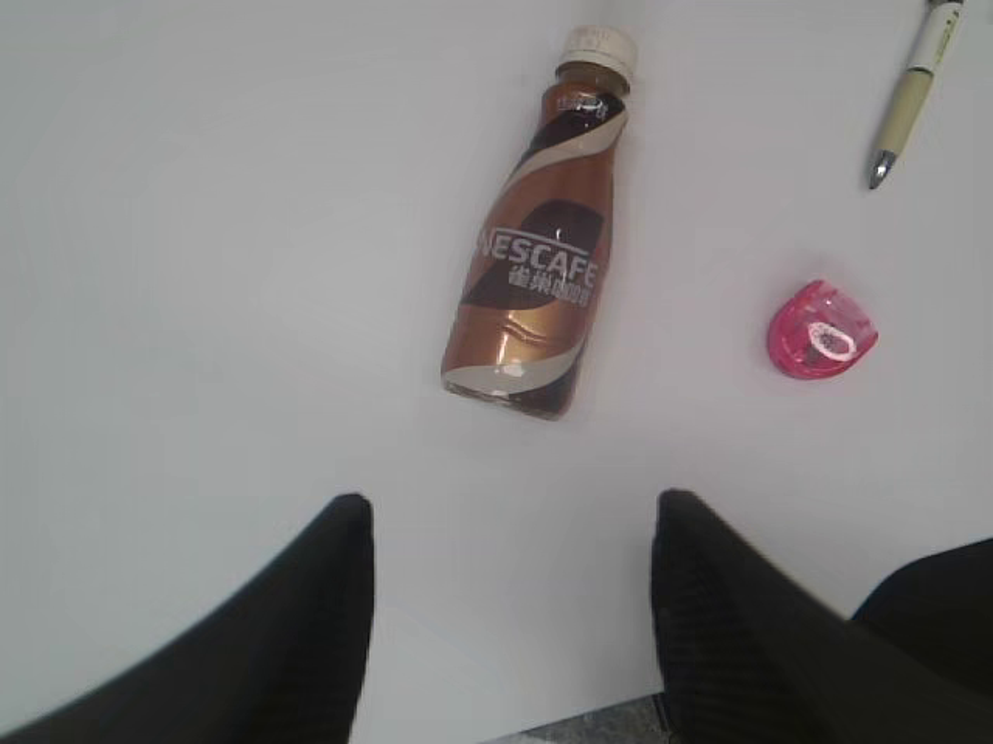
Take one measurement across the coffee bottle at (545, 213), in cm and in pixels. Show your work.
True size ≈ 4.8 cm
Opposite edges: (497, 200), (610, 232)
Apparent size = √((610 − 497)² + (232 − 200)²) = 117 px
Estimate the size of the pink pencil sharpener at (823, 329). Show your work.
True size ≈ 4.1 cm
Opposite edges: (780, 369), (854, 303)
Apparent size = √((854 − 780)² + (369 − 303)²) = 99 px
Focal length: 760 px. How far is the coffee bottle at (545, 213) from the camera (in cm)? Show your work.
Depth = focal length × true size / apparent size = 760 × 4.8 / 117 = 31.2 cm
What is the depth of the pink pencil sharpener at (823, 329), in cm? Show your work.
Depth = focal length × true size / apparent size = 760 × 4.1 / 99 = 31.5 cm
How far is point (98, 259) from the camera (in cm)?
37.9
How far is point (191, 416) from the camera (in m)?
0.37
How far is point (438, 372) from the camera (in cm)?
35.6
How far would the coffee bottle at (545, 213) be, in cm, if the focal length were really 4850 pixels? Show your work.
Depth = focal length × true size / apparent size = 4850 × 4.8 / 117 = 199.0 cm
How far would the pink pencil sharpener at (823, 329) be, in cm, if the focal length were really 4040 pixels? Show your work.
Depth = focal length × true size / apparent size = 4040 × 4.1 / 99 = 167.3 cm
